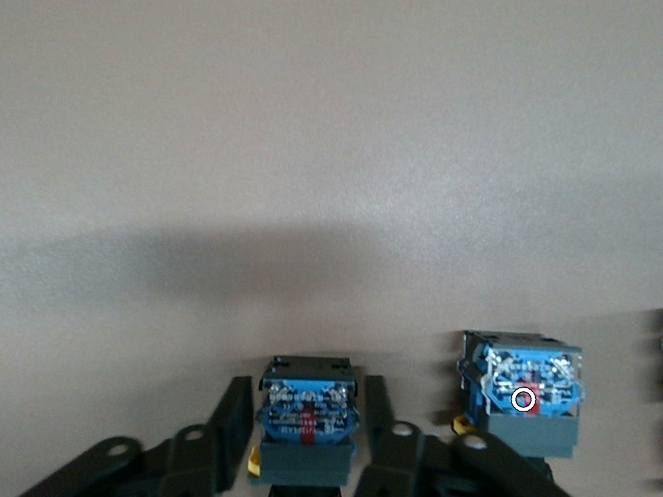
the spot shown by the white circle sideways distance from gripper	0.08 metres right
